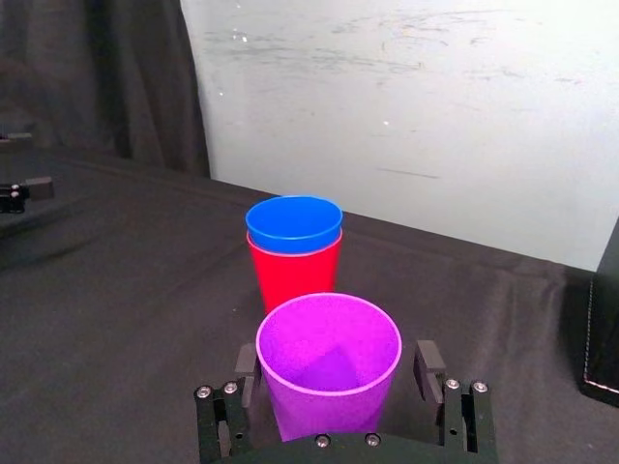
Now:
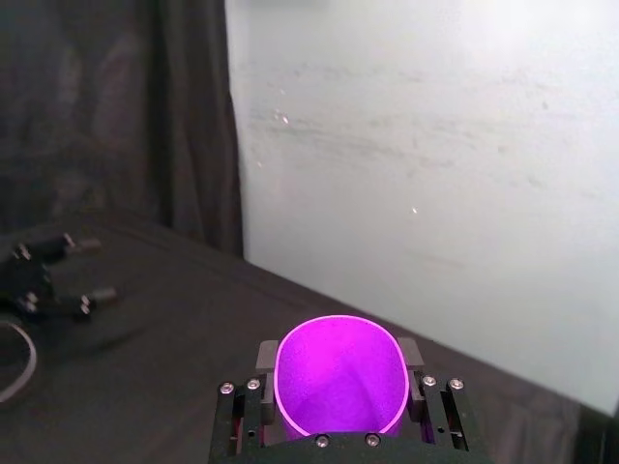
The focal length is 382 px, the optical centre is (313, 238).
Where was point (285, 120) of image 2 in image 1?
[244, 39]
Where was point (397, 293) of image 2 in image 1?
[373, 216]
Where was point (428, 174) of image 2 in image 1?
[399, 80]
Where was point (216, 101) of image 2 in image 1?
[166, 22]
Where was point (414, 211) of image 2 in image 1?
[386, 123]
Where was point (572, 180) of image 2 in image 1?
[548, 65]
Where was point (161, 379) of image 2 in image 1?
[116, 277]
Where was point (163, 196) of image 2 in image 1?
[119, 133]
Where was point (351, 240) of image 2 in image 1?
[323, 165]
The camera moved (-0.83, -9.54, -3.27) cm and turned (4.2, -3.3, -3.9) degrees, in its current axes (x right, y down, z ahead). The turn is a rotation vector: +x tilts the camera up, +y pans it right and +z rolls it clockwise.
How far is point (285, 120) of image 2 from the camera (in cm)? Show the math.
In image 1: (244, 39)
Lens distortion: small
Without the rotation = (244, 39) rotated by (-4.2, 3.3, 3.9) degrees = (281, 71)
Shift in y = 71 − 120 = -49 px
Pixels from centre = 71 − 238 = -167 px
Depth = (focal length × move down − pixels from centre × move ahead) ÷ shift = (382 × (-9.54) − (-167) × (-3.27)) ÷ (-49) = (-3644.28 − 546.09) ÷ (-49) = -4190.37 ÷ (-49) = 85.5 cm
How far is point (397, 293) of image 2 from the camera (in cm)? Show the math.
In image 1: (373, 216)
Lens distortion: small
Without the rotation = (373, 216) rotated by (-4.2, 3.3, 3.9) degrees = (396, 249)
Shift in y = 249 − 293 = -44 px
Pixels from centre = 249 − 238 = 11 px
Depth = (focal length × move down − pixels from centre × move ahead) ÷ shift = (382 × (-9.54) − 11 × (-3.27)) ÷ (-44) = (-3644.28 − (-35.97)) ÷ (-44) = -3608.31 ÷ (-44) = 82.0 cm
